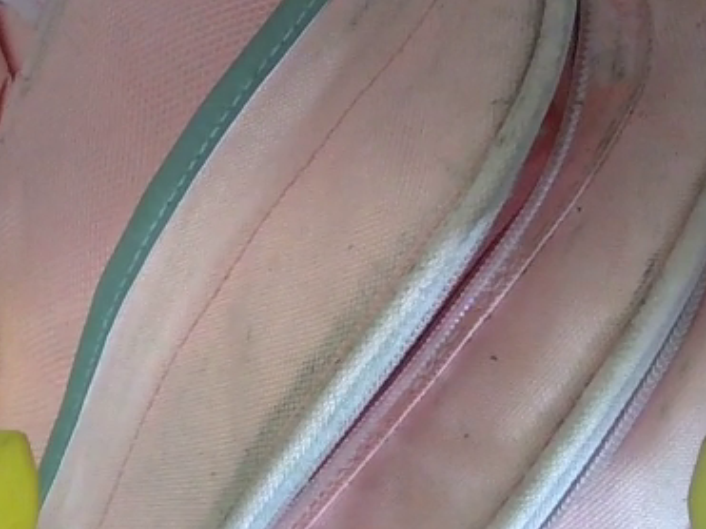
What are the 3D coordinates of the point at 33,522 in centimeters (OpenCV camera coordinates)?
(-4.1, 3.3, 9.9)

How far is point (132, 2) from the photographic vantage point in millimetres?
182

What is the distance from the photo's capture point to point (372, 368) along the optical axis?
0.124 metres

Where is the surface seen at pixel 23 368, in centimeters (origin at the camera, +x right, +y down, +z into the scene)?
(-9.6, 3.0, 22.0)

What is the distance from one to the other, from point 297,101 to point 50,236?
10.6 cm

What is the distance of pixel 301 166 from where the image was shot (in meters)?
0.136

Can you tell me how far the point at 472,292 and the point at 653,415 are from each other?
0.042m

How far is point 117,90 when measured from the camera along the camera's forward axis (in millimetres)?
187

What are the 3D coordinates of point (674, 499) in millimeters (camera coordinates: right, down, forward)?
(60, 44, 142)

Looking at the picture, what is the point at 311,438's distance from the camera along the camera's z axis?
13.0 centimetres

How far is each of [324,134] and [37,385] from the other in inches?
5.18

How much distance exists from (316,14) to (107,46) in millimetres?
79

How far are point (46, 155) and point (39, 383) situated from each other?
2.56 inches

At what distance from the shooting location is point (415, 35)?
0.126 meters

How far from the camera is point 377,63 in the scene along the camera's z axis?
12.9 centimetres

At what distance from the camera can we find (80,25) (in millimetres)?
196

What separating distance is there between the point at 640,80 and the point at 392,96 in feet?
0.144

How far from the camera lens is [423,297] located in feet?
0.396
